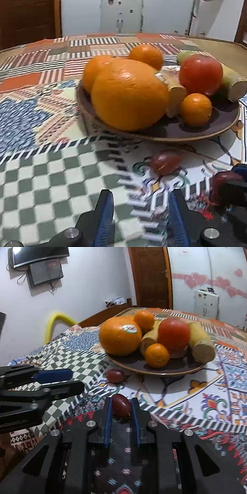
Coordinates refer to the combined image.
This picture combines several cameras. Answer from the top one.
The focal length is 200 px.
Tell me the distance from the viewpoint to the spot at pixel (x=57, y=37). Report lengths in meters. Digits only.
1.916
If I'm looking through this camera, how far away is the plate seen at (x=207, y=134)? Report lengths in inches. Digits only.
6.6
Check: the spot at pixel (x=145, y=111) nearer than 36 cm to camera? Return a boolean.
True
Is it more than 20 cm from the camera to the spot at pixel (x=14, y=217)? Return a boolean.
False
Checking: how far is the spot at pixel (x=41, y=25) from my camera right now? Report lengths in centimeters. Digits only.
225.3
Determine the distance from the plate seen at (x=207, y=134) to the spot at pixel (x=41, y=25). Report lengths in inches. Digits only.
107.1
